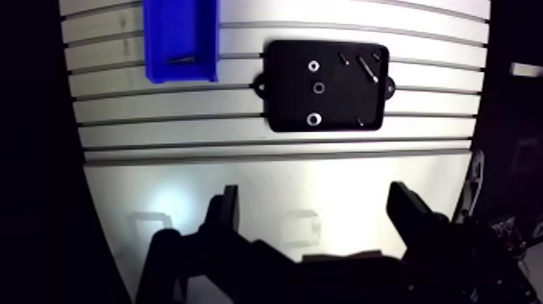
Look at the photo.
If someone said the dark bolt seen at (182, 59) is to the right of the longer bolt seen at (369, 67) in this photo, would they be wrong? Yes.
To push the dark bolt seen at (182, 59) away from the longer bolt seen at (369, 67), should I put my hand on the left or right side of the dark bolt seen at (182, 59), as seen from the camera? Right.
